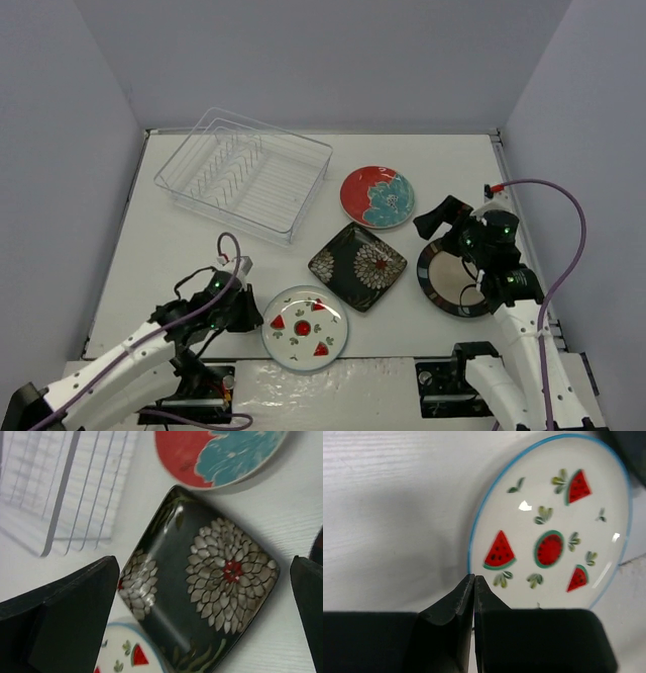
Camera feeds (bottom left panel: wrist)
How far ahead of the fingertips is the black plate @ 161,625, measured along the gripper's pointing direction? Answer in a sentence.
Depth-wise, along the approach, the black plate @ 161,625 lies in front of the fingers by 66 mm.
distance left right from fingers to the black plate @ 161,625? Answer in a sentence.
The off-center distance of the black plate @ 161,625 from the gripper centerline is 56 mm to the left.
